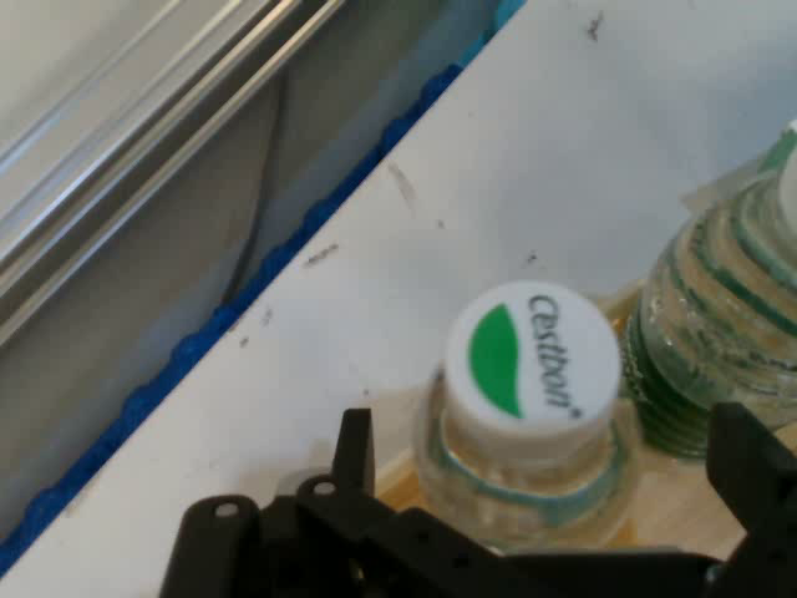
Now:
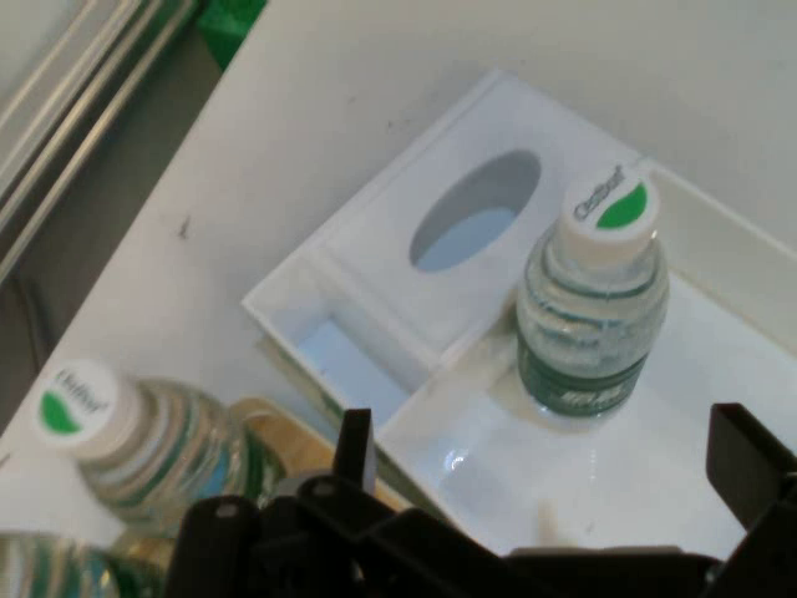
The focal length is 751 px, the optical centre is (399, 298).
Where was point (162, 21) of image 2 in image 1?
out of view
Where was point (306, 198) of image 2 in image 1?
[768, 31]
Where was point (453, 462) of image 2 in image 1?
out of view
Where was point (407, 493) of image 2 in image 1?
out of view
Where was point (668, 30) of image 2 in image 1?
out of view
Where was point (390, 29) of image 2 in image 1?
out of view
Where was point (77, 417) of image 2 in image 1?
out of view
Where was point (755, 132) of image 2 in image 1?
out of view
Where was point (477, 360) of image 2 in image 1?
out of view
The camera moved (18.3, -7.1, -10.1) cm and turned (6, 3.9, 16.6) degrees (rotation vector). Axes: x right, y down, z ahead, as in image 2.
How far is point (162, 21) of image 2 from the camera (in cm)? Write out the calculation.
Match in image 1: out of view, so can't triangulate
Estimated depth ≈ 69.6 cm
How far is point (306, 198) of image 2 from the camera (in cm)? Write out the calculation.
Match in image 1: (768, 31)
Lens distortion: small
Without the rotation = (768, 31) rotated by (-6, -3.9, -16.6) degrees = (621, 41)
Shift in x = 621 - 306 = 315 px
Pixels from centre = 621 - 399 = 222 px
Depth = (focal length · move right - pixels from centre · move ahead) / shift = (751 · 18.3 - 222 · (-10.1)) / 315 = (13743.3 - (-2242.2)) / 315 = 15985.5 / 315 = 50.7 cm
